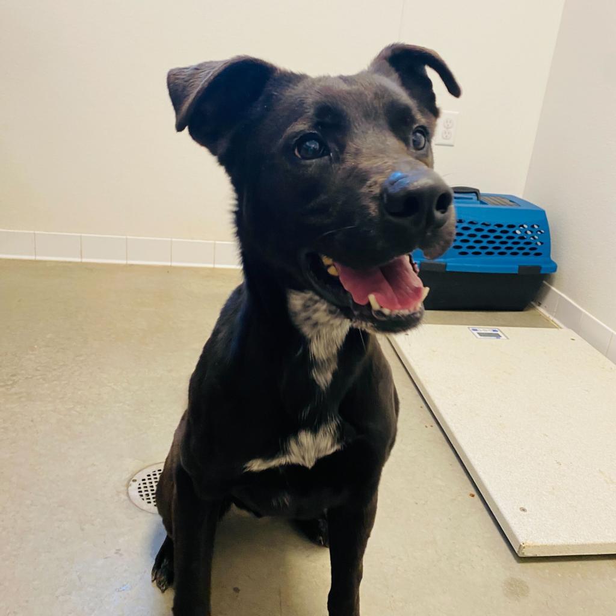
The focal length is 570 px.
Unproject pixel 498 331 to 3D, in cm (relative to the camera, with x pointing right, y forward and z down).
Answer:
(79, 236, 10)

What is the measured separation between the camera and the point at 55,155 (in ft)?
8.63

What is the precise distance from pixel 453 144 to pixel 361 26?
2.30ft

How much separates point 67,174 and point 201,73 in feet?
6.61

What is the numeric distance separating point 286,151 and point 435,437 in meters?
1.13

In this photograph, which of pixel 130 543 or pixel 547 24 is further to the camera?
pixel 547 24

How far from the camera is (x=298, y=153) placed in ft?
2.75

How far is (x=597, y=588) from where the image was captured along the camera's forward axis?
1229 mm

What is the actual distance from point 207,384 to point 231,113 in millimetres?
455

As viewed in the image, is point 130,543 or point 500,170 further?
point 500,170

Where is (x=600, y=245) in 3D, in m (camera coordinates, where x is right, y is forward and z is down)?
(1.19, 2.32, -0.25)

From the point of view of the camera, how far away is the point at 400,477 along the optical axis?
152cm

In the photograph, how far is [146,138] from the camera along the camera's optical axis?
2.65 m

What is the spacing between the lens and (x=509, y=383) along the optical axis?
6.38 ft

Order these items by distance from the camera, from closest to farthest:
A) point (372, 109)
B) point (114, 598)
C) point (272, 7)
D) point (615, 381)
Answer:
point (372, 109)
point (114, 598)
point (615, 381)
point (272, 7)

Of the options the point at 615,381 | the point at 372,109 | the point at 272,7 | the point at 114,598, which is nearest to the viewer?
the point at 372,109

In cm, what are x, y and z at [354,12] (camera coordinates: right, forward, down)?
(21, 256, -133)

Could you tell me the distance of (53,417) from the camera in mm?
1626

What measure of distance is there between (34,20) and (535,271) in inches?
95.0

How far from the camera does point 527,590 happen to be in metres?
1.22

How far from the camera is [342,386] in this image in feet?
3.13

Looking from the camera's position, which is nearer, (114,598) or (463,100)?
(114,598)

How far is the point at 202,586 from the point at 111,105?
7.26 ft
